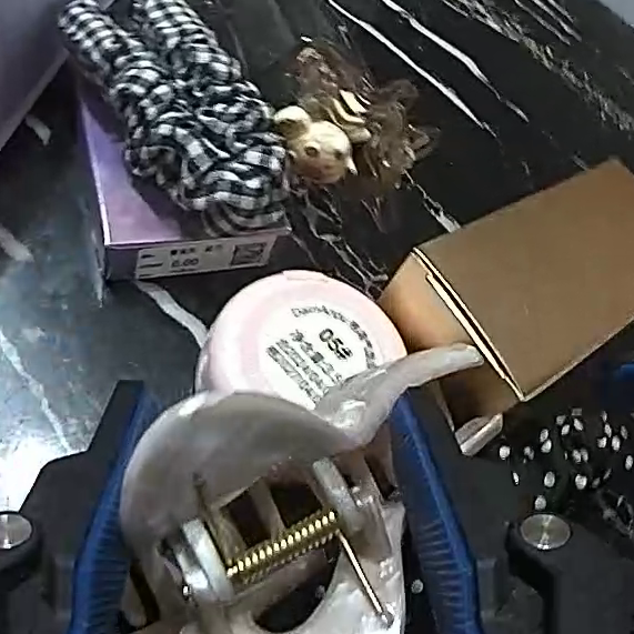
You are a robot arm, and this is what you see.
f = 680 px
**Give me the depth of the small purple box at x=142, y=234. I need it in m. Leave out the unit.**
0.168

